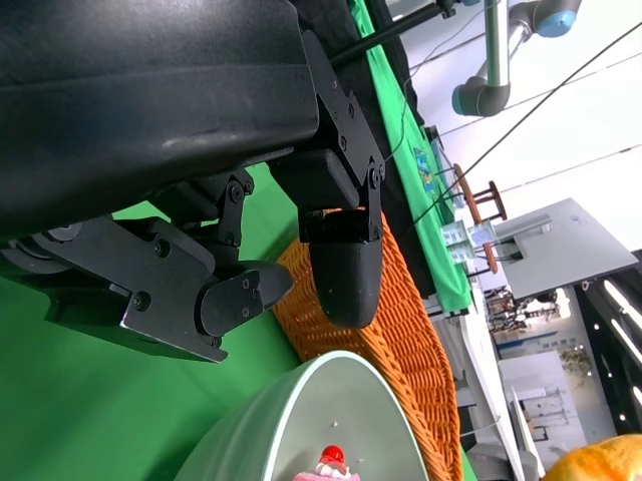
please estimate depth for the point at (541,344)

5.466 meters.

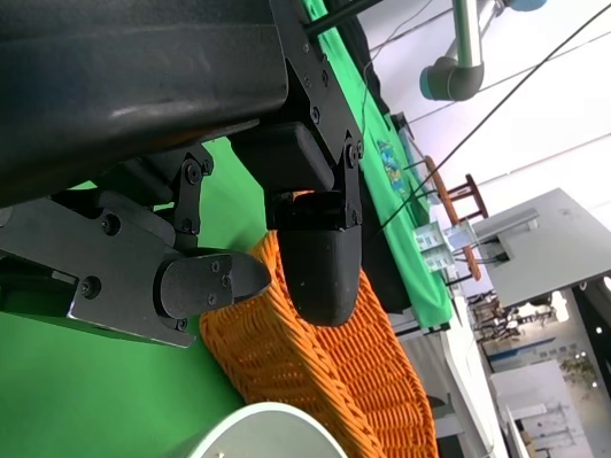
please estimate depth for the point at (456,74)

1.403 meters.

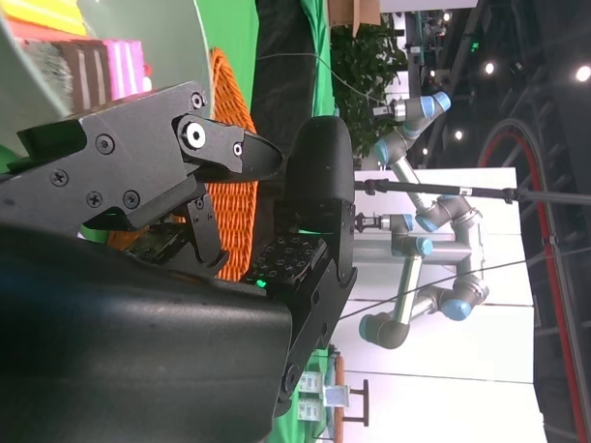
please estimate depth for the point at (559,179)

3.835 meters.

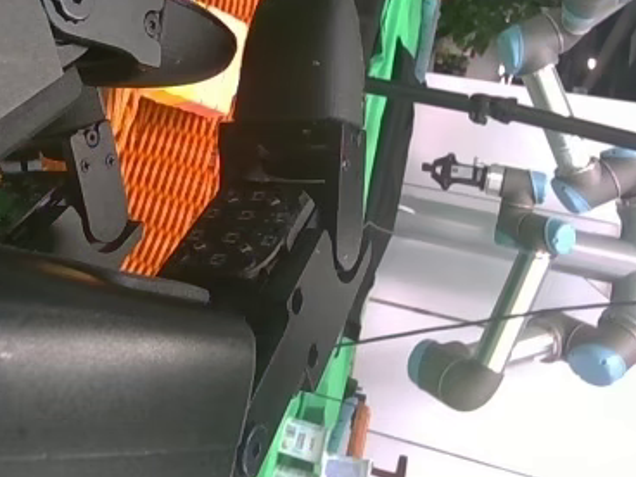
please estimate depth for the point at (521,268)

1.486 meters.

